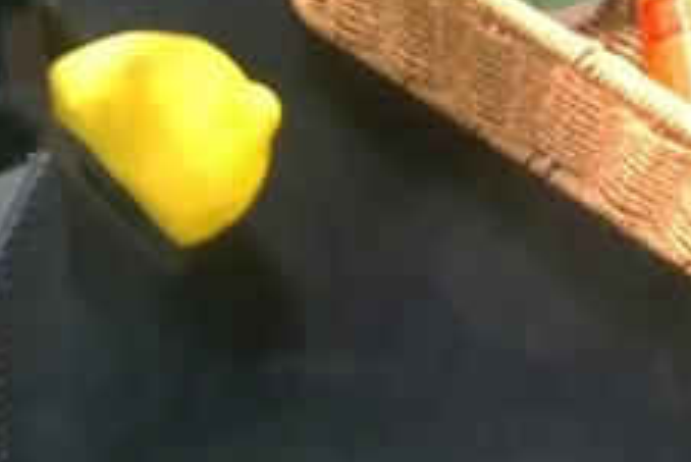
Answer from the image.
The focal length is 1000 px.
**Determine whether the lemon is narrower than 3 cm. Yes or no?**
no

